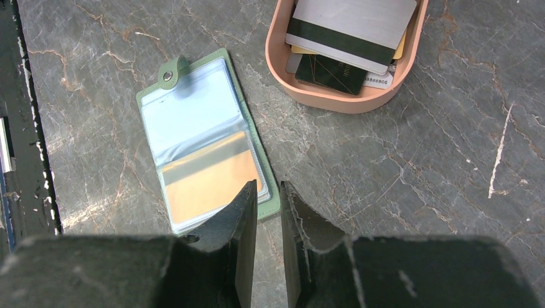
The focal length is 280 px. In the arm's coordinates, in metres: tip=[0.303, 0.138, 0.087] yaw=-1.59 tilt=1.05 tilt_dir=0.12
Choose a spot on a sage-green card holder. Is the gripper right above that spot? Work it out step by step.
Sage-green card holder: pixel (205, 144)
Where the gripper would land: (292, 189)
Offset right in the image ≈ -0.076 m
Offset up in the image ≈ 0.040 m
Image right, in the arm's axes = (cos(yaw), sin(yaw)) = (cos(-1.59), sin(-1.59)) = (-0.019, -1.000)
Image up, in the arm's axes = (-sin(yaw), cos(yaw)) = (1.000, -0.019)
Move = offset right * image right + offset up * image up = -0.076 * (-0.019, -1.000) + 0.040 * (1.000, -0.019) = (0.041, 0.075) m
Goal = tip + move = (0.303, 0.138) + (0.041, 0.075) = (0.344, 0.213) m
Distance to move = sqrt(0.041^2 + 0.075^2) = 0.085 m
Lined up (within 0.02 m)? 0.085 >= 0.02, so no
